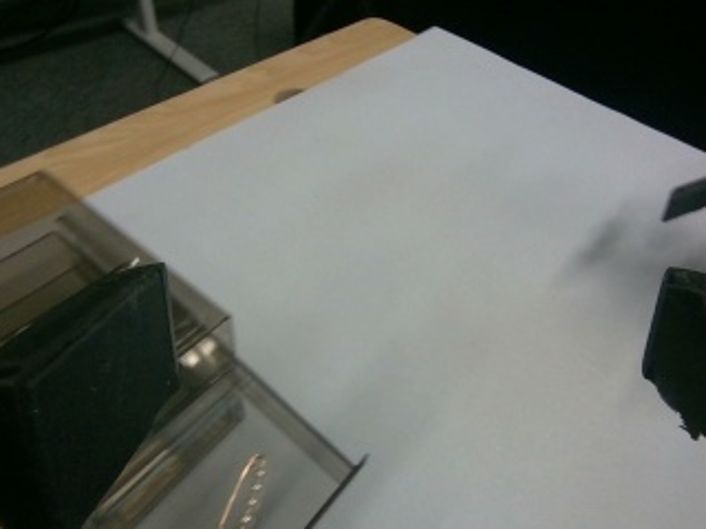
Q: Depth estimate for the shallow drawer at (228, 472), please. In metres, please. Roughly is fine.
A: 0.26 metres
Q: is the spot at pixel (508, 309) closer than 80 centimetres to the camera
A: yep
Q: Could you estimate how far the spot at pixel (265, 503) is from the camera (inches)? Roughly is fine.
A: 10 inches
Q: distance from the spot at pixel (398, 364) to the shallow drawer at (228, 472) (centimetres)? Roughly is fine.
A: 12 centimetres
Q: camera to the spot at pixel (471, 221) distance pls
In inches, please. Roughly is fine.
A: 16 inches
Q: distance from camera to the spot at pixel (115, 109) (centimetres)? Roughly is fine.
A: 151 centimetres
